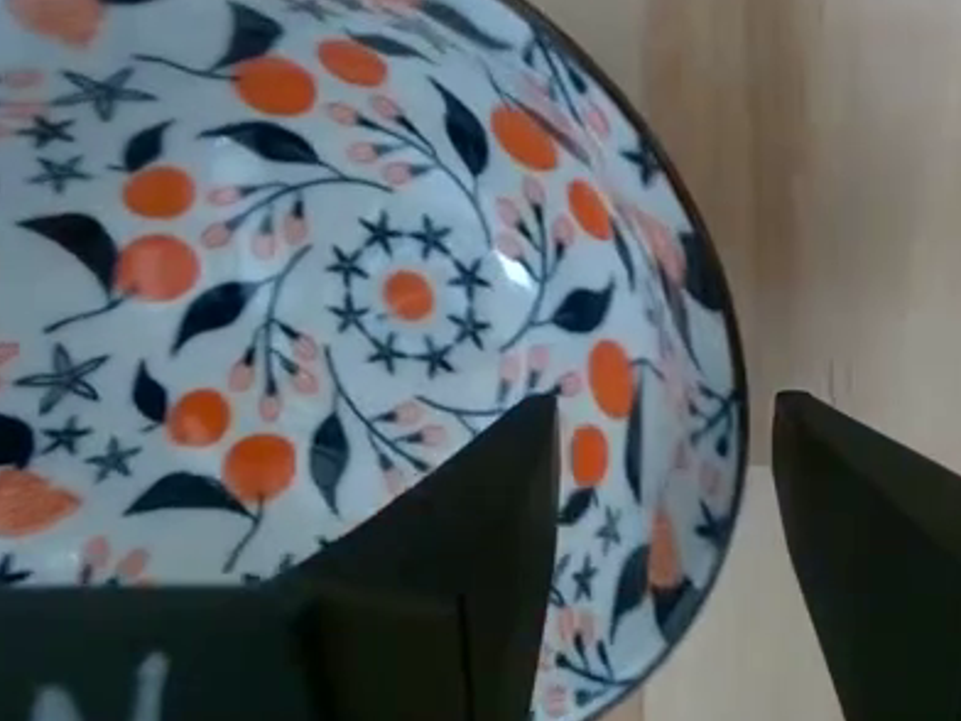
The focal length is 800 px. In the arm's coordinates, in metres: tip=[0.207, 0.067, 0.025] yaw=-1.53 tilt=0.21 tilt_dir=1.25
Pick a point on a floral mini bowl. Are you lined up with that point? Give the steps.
Floral mini bowl: at (268, 214)
Where the gripper would land: (672, 435)
Gap right in the image ~ -0.073 m
Gap up in the image ~ 0.026 m
Image right, in the arm's axes = (cos(yaw), sin(yaw)) = (cos(-1.53), sin(-1.53)) = (0.041, -0.999)
Image up, in the arm's axes = (-sin(yaw), cos(yaw)) = (0.999, 0.041)
Move = gap right * image right + gap up * image up = -0.073 * (0.041, -0.999) + 0.026 * (0.999, 0.041) = (0.023, 0.074) m
New position = tip + move = (0.207, 0.067) + (0.023, 0.074) = (0.230, 0.141) m
Length of the move = sqrt(0.023**2 + 0.074**2) = 0.077 m
Lined up (within 0.02 m)? 0.077 >= 0.02, so no
